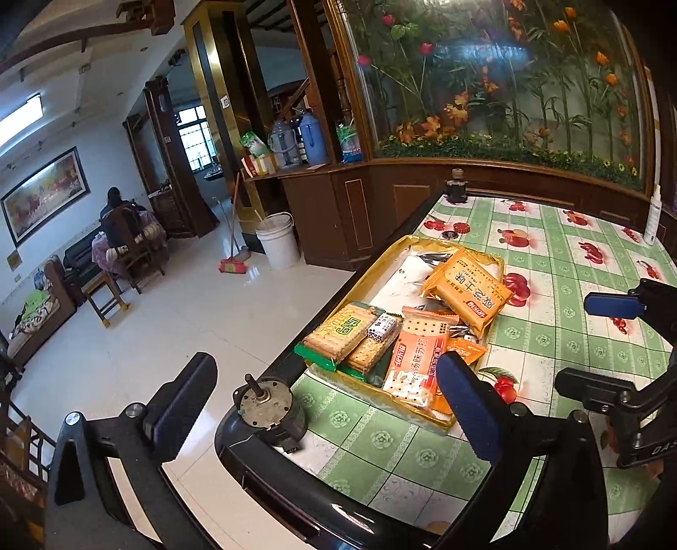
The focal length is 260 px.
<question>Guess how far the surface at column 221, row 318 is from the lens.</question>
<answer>174.5 cm.</answer>
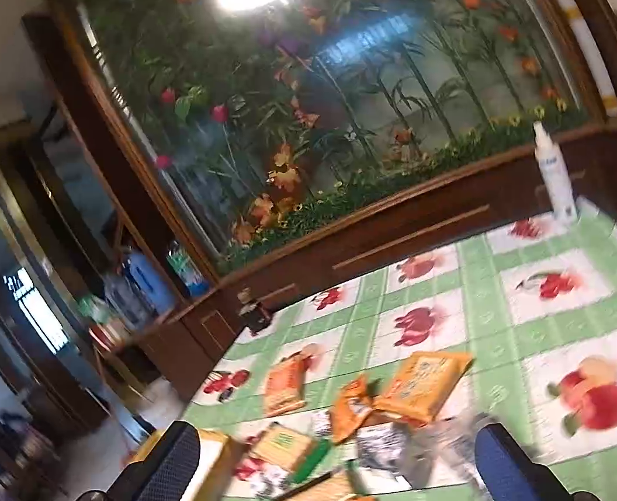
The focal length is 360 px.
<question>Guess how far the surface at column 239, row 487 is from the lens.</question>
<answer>36.1 cm.</answer>
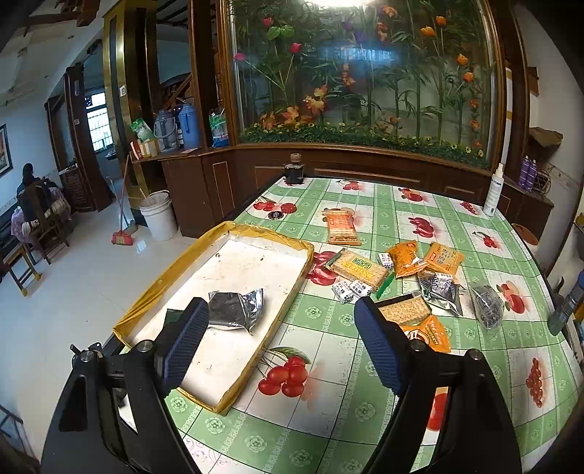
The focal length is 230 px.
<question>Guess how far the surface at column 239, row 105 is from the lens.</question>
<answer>132.6 cm.</answer>
